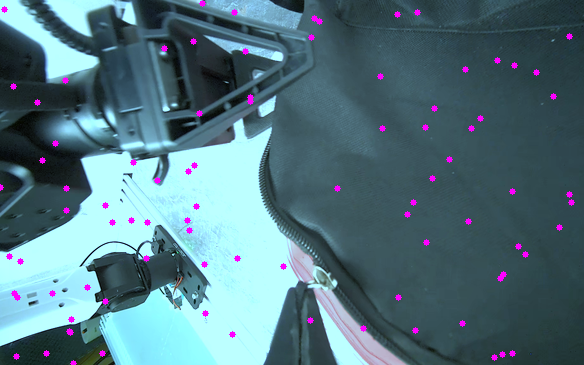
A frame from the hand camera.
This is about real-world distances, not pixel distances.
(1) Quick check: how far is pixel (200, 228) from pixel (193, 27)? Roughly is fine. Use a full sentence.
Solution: The direct distance between pixel (200, 228) and pixel (193, 27) works out to 0.40m.
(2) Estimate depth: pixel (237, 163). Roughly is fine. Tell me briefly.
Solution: The depth of pixel (237, 163) is 0.37m.
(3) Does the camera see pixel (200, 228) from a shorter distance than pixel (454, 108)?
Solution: No
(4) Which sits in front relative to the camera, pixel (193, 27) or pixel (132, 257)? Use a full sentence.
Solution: Of pixel (193, 27) and pixel (132, 257), the one in front from the camera's view is pixel (193, 27).
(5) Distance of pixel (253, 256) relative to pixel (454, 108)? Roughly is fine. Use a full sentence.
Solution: A straight line from pixel (454, 108) to pixel (253, 256) would be 0.32m long.
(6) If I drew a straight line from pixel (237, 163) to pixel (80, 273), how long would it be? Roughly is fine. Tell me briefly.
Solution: Pixel (237, 163) and pixel (80, 273) sit about 0.29m from each other.
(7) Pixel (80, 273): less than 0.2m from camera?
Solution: No
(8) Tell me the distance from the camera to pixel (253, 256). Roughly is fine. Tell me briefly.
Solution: Pixel (253, 256) appears at a camera distance of 0.36m.
